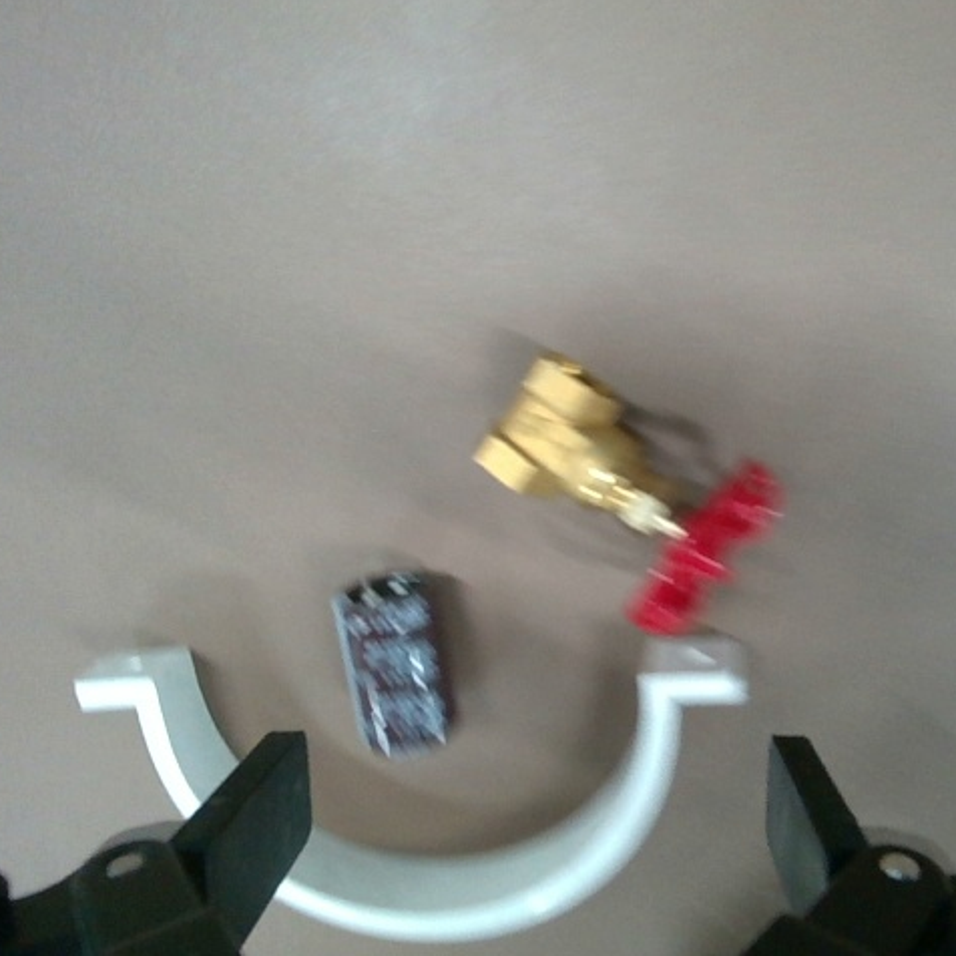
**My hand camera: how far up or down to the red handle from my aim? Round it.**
up by 4 cm

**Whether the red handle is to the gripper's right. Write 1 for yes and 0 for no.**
1

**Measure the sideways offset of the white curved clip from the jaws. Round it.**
left by 4 cm

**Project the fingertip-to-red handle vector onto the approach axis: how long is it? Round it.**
2 cm

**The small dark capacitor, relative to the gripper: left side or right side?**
left

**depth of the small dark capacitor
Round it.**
22 cm

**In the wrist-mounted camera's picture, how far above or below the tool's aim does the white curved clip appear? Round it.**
down by 8 cm

